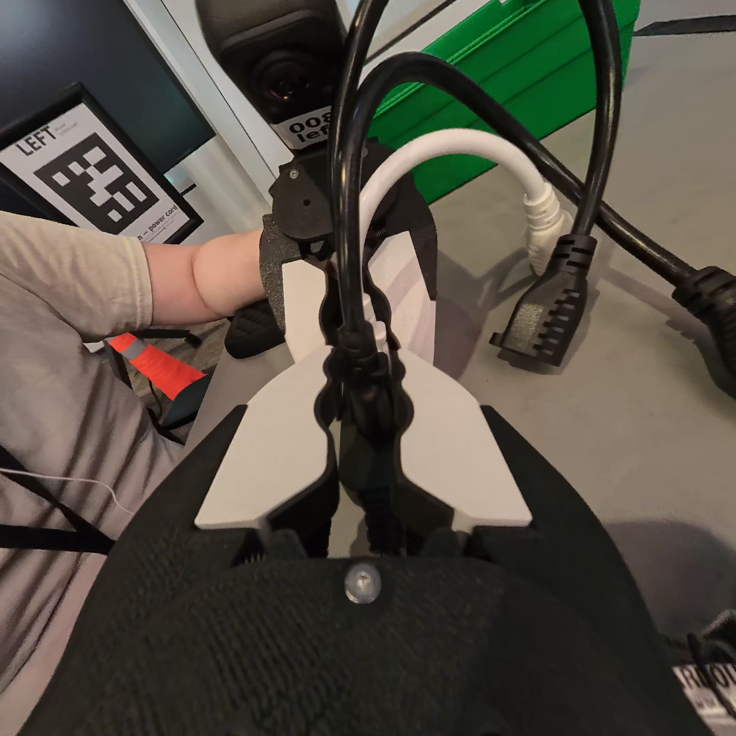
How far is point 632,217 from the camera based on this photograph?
0.656 ft

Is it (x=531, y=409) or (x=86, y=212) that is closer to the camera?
(x=531, y=409)

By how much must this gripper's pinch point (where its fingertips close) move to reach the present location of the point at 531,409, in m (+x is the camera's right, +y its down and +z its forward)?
(0.083, 0.027, 0.011)

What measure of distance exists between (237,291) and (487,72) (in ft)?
1.050

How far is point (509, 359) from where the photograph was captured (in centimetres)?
18.0

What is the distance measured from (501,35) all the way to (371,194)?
26.6cm

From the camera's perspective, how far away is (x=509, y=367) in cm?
17.7

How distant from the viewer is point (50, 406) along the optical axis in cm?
28.6

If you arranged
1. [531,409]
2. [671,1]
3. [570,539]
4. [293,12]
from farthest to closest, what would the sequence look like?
[671,1]
[531,409]
[293,12]
[570,539]

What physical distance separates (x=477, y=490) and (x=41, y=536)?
34.9cm

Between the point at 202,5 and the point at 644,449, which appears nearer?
the point at 202,5

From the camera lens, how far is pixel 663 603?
98 millimetres

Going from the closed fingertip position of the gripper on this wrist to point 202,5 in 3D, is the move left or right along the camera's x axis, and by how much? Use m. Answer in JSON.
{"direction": "left", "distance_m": 0.051}

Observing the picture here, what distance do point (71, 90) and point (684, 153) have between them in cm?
98.8

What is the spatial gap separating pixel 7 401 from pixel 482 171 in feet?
1.642

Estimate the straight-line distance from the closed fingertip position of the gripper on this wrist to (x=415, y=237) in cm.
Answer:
7.0

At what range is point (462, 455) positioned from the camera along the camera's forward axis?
0.078 metres

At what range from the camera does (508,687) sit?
4.0cm

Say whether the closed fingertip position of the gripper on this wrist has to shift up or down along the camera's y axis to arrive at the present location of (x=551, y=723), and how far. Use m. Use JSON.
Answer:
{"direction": "down", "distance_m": 0.049}

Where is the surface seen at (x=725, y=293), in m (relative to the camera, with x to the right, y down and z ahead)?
(0.136, -0.028, 0.118)

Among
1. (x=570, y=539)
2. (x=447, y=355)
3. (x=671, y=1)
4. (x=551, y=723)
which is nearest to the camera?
(x=551, y=723)

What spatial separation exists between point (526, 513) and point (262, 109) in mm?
176

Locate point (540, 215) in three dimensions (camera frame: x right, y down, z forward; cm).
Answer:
(8.6, -7.6, 15.3)

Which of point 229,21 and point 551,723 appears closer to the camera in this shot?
point 551,723

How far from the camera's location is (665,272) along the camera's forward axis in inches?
5.30

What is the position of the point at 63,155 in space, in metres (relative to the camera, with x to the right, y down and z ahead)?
(-0.616, -0.429, 0.625)

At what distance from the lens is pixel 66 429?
11.38 inches
